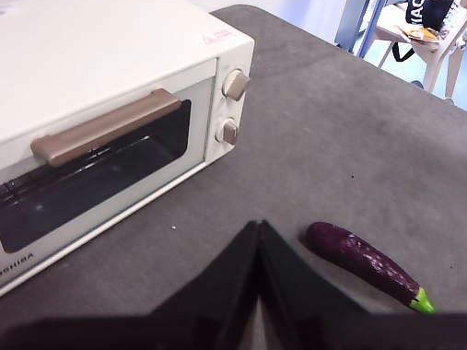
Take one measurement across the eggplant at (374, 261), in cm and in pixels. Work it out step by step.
Actual size ≈ 3.9 cm
Endpoints: (365, 279), (381, 251)
Size in pixels = √((381 − 365)² + (279 − 251)²) = 32 px
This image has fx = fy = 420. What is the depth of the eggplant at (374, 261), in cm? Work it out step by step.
Depth = focal length × actual size / size in pixels = 420 × 3.9 / 32 = 51.2 cm
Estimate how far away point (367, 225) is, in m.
0.59
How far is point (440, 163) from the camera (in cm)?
72.1
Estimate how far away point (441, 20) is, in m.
1.92
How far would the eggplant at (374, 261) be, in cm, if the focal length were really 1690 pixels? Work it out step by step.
Depth = focal length × actual size / size in pixels = 1690 × 3.9 / 32 = 206.0 cm
